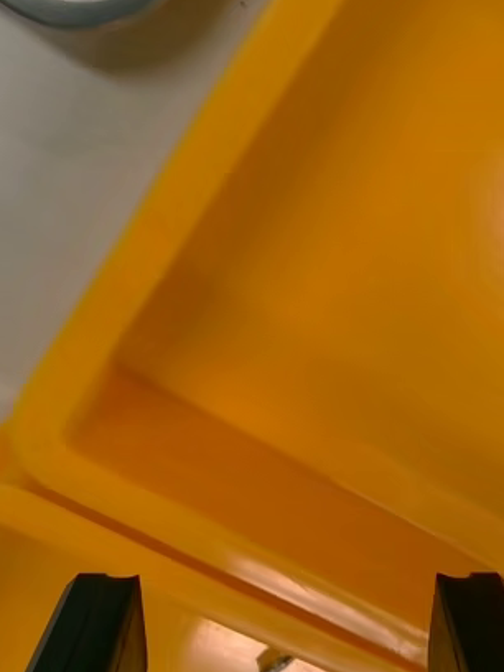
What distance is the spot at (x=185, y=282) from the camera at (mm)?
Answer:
261
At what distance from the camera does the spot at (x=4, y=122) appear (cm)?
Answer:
23.9
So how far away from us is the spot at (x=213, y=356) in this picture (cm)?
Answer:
27.4
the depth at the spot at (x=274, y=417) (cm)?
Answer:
28.5
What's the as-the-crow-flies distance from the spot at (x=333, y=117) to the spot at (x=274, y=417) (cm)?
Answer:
12.8
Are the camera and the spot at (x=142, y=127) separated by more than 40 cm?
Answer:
Nope.
